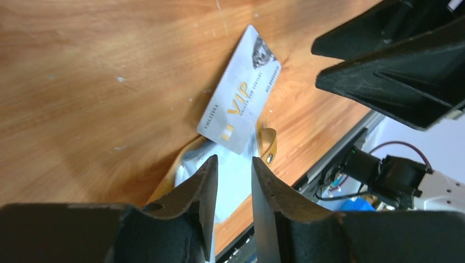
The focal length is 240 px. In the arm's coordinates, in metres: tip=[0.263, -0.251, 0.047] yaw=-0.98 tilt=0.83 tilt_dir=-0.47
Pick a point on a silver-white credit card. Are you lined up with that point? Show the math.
Silver-white credit card: at (231, 114)
Going straight down, the gripper lands at: (200, 139)
Offset right in the picture ≈ 0.025 m
Offset up in the picture ≈ 0.014 m
Picture right, in the arm's axes = (cos(yaw), sin(yaw)) = (cos(-0.98), sin(-0.98)) = (0.557, -0.830)
Picture up, in the arm's axes = (-sin(yaw), cos(yaw)) = (0.830, 0.557)
Move = offset right × picture right + offset up × picture up = 0.025 × (0.557, -0.830) + 0.014 × (0.830, 0.557) = (0.026, -0.013) m
New position = tip + move = (0.263, -0.251) + (0.026, -0.013) = (0.289, -0.264) m
Length of the move = √(0.026² + (-0.013)²) = 0.029 m
Lined up (within 0.02 m)? 0.029 ≥ 0.02, so no
